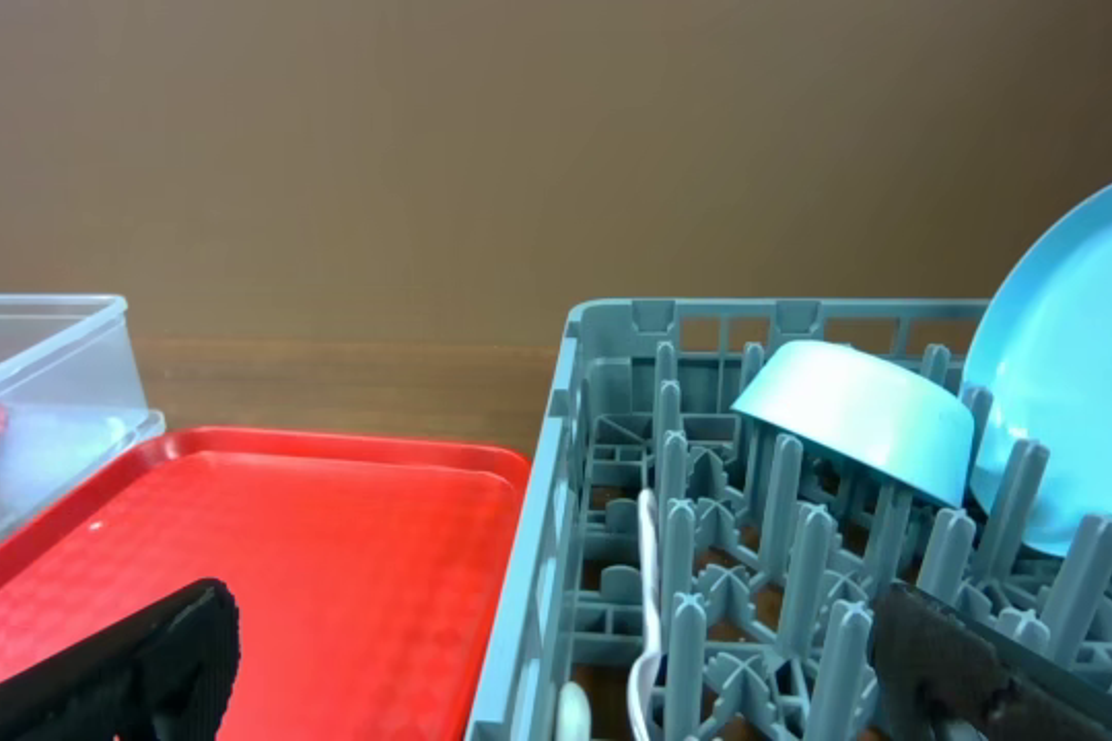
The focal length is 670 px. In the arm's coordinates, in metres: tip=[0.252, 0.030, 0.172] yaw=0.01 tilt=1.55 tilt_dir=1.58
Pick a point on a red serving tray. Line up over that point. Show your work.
Red serving tray: pixel (351, 527)
Going straight down, the gripper lands: below the picture
Error right in the picture ≈ -0.132 m
Error up in the picture ≈ 0.257 m
Picture right, in the arm's axes = (cos(yaw), sin(yaw)) = (cos(0.01), sin(0.01)) = (1.000, 0.010)
Picture up, in the arm's axes = (-sin(yaw), cos(yaw)) = (-0.010, 1.000)
Move = error right × picture right + error up × picture up = -0.132 × (1.000, 0.010) + 0.257 × (-0.010, 1.000) = (-0.135, 0.256) m
New position = tip + move = (0.252, 0.030) + (-0.135, 0.256) = (0.117, 0.286) m
Length of the move = √((-0.135)² + 0.256²) = 0.289 m
Lined up before the move (within 0.02 m)? 0.289 ≥ 0.02, so no
